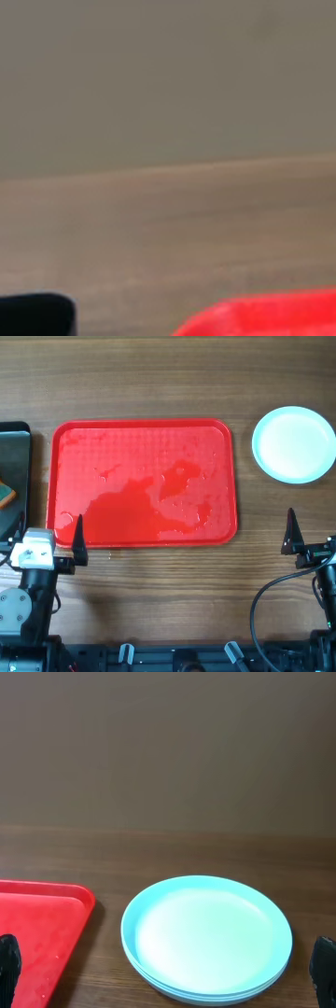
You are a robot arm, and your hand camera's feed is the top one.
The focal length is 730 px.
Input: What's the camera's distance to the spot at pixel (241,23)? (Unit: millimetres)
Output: 575 mm.
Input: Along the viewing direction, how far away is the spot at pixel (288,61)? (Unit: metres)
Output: 0.583 m.
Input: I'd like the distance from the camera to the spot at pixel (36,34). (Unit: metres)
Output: 0.596 m.
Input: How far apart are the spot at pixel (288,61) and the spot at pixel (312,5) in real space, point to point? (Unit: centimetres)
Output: 4.7 cm.
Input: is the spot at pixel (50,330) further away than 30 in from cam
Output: Nope.
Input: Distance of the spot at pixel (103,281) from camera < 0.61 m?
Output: Yep.
